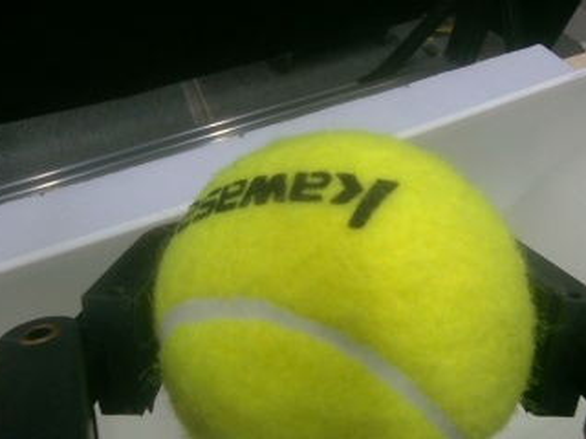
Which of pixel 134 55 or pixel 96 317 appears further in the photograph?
pixel 134 55

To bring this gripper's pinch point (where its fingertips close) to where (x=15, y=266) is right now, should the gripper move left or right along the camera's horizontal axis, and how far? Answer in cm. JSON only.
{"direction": "left", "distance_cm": 7.9}

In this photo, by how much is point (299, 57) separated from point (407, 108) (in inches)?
48.59

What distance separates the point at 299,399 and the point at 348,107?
239mm

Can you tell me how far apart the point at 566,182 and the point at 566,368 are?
0.131 m

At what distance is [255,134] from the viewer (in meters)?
0.253

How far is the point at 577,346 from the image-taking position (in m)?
0.071

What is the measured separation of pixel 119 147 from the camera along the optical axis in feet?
3.811

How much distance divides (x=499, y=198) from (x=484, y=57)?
4.831ft

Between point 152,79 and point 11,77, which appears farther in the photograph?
point 152,79

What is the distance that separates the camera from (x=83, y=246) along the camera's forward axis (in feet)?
0.342

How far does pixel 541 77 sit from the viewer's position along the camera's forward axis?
29.1 centimetres

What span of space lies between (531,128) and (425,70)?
1367mm

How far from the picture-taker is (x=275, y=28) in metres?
1.096

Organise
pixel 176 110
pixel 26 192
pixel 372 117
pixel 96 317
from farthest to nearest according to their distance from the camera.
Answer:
pixel 176 110 > pixel 26 192 > pixel 372 117 > pixel 96 317

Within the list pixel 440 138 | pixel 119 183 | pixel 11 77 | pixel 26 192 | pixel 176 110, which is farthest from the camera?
pixel 176 110

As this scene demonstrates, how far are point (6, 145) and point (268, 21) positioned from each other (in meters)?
0.859

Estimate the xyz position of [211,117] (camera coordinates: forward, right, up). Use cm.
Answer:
(123.0, -25.3, 31.5)

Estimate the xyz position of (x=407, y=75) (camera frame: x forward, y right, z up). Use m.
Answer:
(1.343, 0.385, 0.484)

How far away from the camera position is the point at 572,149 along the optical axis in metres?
0.165

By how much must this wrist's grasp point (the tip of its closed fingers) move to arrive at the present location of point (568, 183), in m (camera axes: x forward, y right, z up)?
(0.062, 0.113, 0.024)

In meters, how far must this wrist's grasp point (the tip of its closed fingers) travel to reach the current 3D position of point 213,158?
0.148

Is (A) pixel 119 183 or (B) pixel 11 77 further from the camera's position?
(B) pixel 11 77

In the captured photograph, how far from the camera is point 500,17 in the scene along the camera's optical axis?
1.193 meters

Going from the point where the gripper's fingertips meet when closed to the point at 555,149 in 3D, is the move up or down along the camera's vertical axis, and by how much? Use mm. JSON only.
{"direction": "up", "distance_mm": 38}

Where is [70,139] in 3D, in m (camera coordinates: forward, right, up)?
(1.181, -0.671, 0.240)

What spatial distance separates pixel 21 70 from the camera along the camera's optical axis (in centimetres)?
93.4
